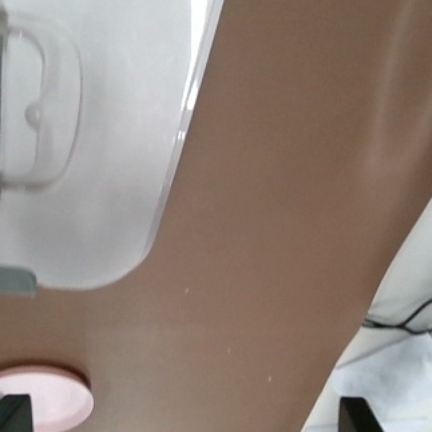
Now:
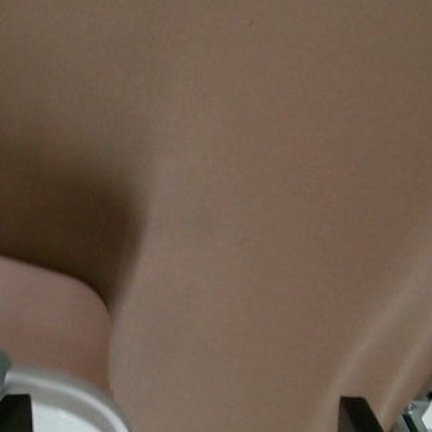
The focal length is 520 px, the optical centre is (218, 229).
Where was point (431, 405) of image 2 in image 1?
out of view
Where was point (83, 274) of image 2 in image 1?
out of view
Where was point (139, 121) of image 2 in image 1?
out of view
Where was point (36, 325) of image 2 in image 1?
out of view
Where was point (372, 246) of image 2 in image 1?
out of view
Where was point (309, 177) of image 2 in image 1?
out of view
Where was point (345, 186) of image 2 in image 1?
out of view
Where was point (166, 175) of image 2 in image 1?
out of view
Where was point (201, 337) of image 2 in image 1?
out of view
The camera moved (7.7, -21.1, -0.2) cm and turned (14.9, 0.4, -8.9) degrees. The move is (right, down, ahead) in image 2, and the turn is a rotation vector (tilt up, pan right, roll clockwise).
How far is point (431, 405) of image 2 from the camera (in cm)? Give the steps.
Match in image 1: out of view, so can't triangulate
Estimated depth ~ 54.2 cm
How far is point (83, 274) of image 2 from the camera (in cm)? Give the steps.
Match in image 1: out of view, so can't triangulate
Estimated depth ~ 41.9 cm
